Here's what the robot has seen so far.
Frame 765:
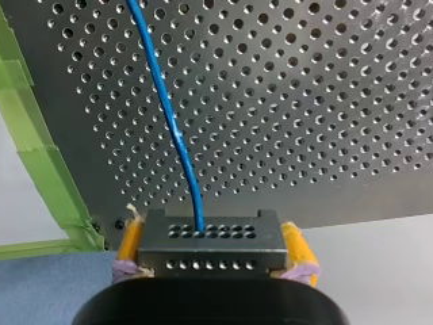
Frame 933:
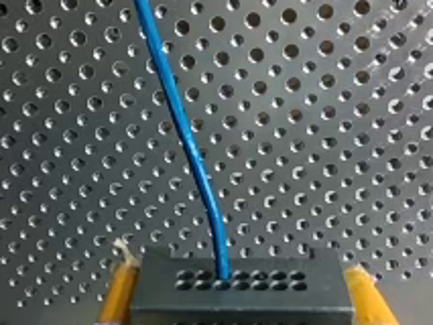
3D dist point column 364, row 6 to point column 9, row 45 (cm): 20.5
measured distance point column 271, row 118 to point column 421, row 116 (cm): 9.1
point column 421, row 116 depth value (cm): 37.0
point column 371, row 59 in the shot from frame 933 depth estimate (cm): 35.5
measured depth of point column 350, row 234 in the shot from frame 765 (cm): 58.7
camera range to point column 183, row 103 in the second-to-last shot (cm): 38.1
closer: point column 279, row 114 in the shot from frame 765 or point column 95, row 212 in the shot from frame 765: point column 279, row 114 in the shot from frame 765
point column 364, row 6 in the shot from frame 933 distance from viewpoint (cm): 34.5
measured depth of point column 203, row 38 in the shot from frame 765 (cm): 34.2
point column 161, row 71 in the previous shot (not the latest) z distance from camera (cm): 35.8
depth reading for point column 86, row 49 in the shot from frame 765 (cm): 34.9
